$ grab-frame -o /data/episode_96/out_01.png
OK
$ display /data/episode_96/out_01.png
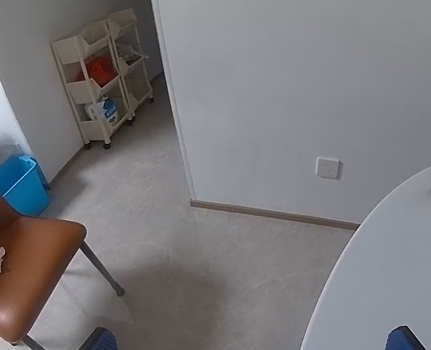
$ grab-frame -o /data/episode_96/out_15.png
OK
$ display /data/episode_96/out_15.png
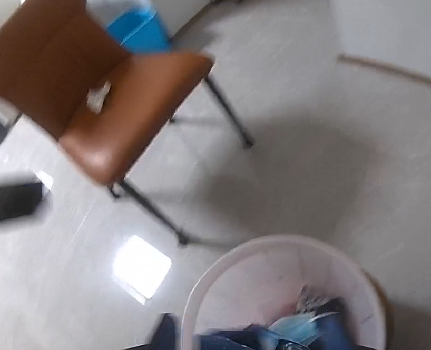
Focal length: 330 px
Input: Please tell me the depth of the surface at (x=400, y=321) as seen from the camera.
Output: 2.3 feet.
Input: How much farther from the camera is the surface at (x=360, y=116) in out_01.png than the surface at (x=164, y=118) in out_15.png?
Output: 0.8 feet.
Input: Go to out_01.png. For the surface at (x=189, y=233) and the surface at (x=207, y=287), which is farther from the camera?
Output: The surface at (x=189, y=233).
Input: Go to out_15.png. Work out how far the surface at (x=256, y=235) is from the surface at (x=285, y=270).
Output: 1.7 feet.
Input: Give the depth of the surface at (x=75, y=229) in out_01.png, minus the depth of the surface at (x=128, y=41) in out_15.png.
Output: -1.8 feet.
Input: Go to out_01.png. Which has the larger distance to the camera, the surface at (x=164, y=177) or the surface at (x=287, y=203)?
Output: The surface at (x=164, y=177).
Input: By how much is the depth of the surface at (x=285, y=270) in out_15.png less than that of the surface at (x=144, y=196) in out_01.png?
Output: 4.2 feet.
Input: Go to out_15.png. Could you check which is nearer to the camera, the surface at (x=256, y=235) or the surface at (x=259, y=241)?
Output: The surface at (x=259, y=241).
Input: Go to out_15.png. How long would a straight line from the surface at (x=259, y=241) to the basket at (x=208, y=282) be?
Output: 0.3 feet.
